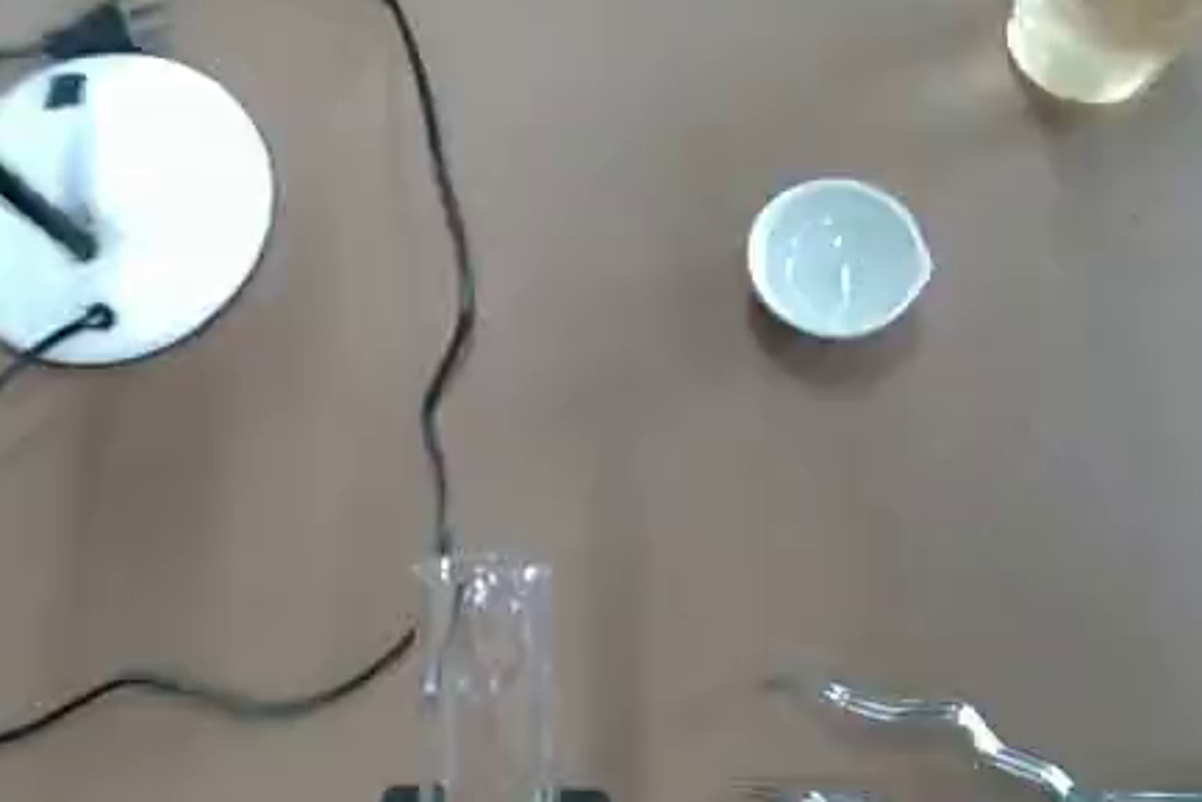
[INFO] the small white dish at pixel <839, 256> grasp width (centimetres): 7
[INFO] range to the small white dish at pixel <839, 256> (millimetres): 415
